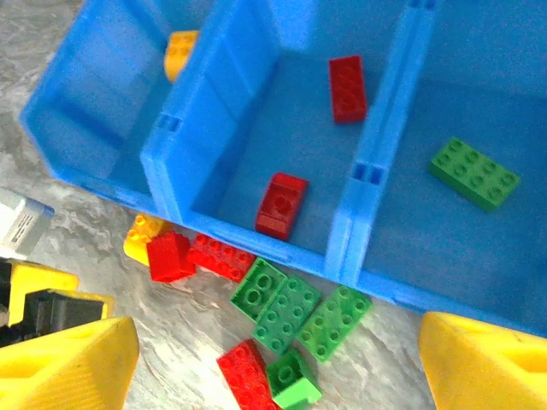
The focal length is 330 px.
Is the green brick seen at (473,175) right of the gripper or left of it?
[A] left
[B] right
B
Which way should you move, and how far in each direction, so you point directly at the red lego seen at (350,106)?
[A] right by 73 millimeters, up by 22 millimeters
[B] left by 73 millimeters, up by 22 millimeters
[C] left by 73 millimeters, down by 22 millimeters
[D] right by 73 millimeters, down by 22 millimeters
A
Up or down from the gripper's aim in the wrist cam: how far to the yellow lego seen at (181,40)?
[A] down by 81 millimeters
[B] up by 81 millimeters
B
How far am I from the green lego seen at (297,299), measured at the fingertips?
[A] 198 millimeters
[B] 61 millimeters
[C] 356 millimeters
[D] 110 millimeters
A
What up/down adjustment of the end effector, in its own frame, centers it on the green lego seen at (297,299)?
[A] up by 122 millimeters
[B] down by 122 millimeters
B
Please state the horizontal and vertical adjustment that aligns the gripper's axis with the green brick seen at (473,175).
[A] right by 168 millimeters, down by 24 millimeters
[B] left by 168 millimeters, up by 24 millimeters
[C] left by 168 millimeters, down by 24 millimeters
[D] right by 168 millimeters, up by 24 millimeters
A
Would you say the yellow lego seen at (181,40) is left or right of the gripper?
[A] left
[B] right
A
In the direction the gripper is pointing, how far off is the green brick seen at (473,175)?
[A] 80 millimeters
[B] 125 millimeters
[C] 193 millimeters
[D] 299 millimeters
C
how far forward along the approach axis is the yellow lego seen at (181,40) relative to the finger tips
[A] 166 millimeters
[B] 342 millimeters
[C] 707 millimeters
B
